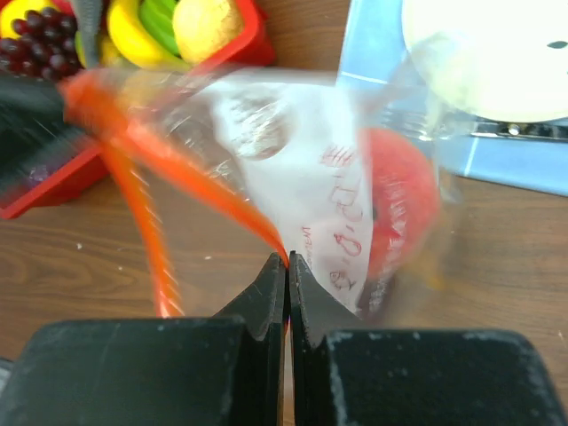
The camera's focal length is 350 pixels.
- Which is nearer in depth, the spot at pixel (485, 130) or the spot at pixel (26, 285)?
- The spot at pixel (485, 130)
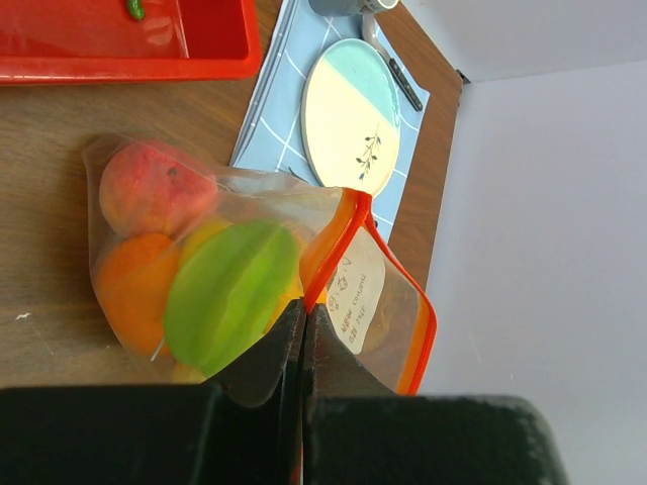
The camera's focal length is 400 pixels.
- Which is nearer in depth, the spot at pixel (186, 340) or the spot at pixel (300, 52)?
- The spot at pixel (186, 340)
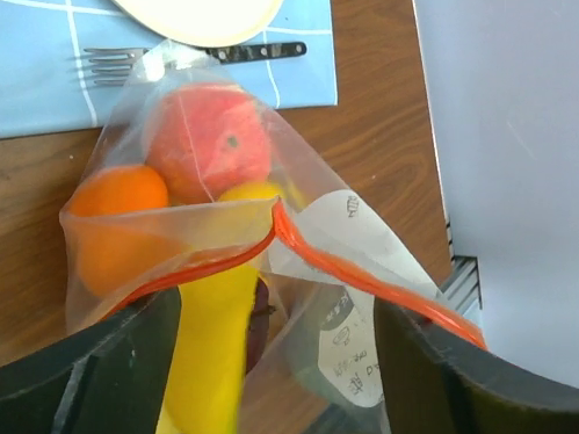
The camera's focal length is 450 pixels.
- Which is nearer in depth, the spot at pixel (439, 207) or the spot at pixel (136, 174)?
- The spot at pixel (136, 174)
